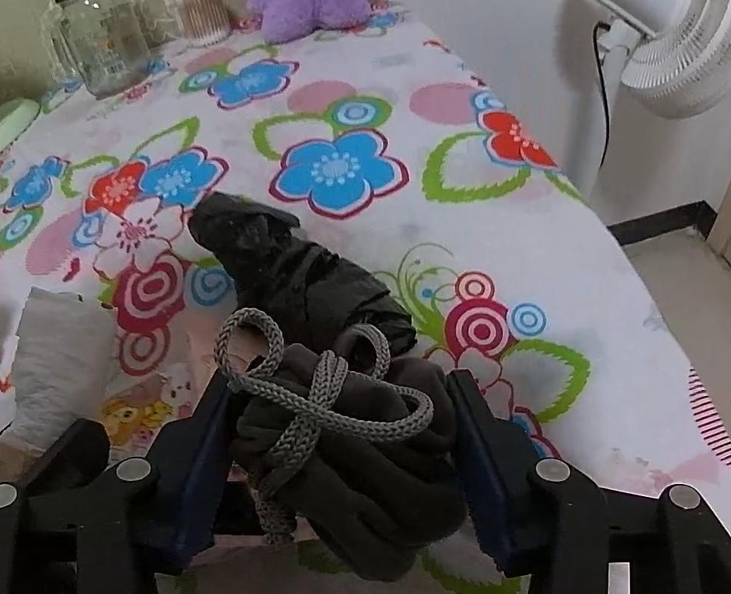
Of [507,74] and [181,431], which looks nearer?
[181,431]

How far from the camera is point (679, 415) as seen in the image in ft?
0.483

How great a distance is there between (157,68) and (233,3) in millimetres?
147

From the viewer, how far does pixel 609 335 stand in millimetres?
175

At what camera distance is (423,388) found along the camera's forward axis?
0.108 m

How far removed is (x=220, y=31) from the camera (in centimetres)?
46.3

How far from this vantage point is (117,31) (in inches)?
14.93

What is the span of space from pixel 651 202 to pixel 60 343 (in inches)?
47.93

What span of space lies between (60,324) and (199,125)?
0.254 m

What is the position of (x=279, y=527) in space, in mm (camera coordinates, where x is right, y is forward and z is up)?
(-21, 106, -59)

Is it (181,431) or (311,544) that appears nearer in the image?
(181,431)

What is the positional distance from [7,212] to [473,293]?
381 mm

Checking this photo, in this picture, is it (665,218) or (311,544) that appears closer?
(311,544)

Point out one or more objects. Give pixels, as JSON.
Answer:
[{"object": "knitted cord", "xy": [346, 425]}]

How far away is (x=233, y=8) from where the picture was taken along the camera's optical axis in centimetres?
50.3

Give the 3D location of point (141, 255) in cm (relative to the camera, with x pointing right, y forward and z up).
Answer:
(-12.8, 24.3, 2.2)

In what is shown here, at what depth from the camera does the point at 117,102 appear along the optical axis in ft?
1.328

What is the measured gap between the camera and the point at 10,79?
1.555 feet
